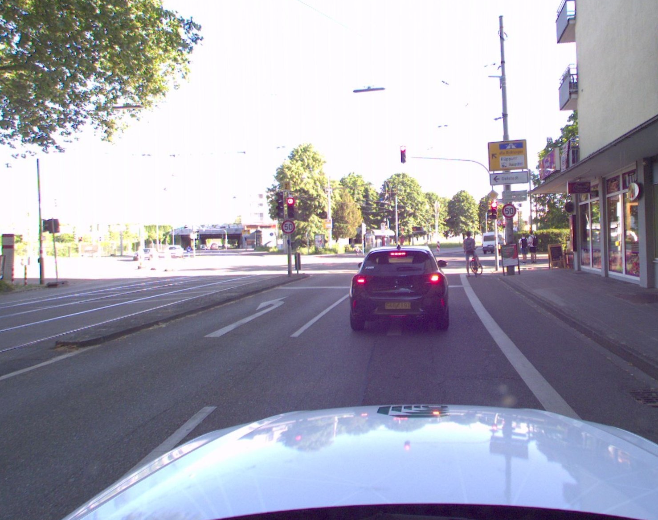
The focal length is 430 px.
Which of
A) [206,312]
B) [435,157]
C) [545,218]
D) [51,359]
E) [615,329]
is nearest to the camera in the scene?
[615,329]

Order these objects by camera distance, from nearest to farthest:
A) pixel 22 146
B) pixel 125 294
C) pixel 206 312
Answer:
pixel 206 312
pixel 125 294
pixel 22 146

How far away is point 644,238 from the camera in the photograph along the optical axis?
9372mm

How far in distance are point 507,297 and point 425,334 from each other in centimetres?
463

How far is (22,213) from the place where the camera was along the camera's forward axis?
1386 inches

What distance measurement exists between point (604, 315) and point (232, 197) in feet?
196

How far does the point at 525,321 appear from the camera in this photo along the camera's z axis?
740 cm

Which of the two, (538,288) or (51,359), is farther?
(538,288)

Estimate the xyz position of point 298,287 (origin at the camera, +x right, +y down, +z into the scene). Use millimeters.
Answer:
(-857, 892, 15101)

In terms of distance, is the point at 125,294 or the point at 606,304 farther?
the point at 125,294

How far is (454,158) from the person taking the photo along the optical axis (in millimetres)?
19845

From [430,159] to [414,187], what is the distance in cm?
5502

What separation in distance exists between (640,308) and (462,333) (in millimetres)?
3467

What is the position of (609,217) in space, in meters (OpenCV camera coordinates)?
(8.79, -1.30, 12.08)

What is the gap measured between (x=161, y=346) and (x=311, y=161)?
5498 centimetres

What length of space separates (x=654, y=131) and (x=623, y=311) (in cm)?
326

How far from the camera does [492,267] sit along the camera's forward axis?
21.7 metres

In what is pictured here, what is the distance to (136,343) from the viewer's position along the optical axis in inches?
289

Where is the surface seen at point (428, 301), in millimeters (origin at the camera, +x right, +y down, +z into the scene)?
(1676, 665, 6876)

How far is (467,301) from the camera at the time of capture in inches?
400

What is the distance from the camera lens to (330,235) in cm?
5692

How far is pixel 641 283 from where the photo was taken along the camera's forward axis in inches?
381

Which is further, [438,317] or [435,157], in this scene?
[435,157]
